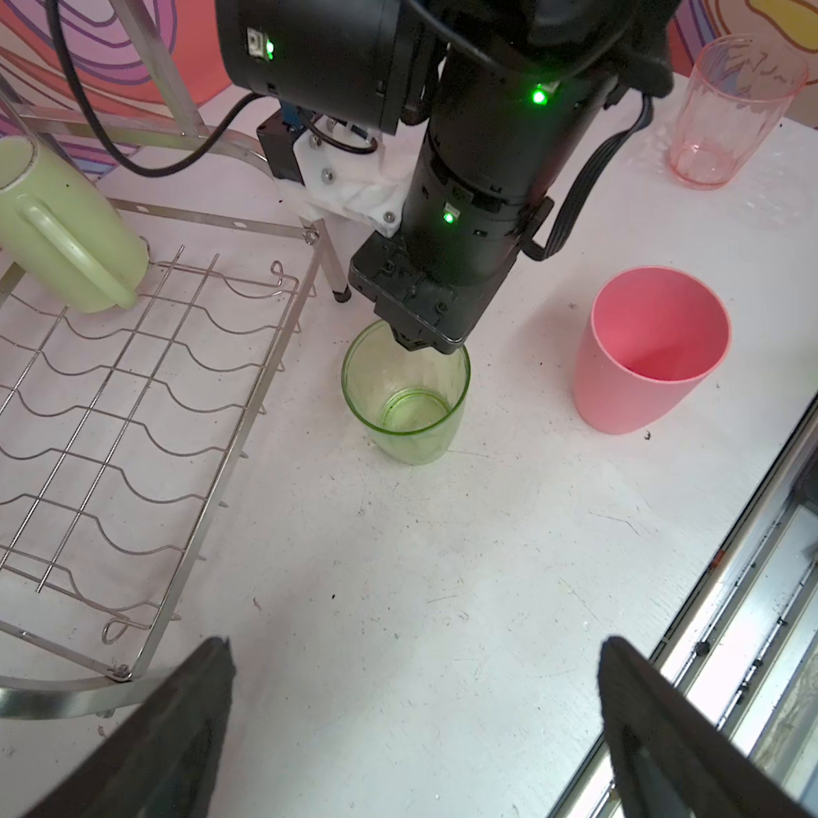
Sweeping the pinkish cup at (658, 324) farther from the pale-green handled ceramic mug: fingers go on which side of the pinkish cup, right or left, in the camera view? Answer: Left
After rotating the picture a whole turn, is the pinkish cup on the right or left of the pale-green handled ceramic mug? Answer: Right
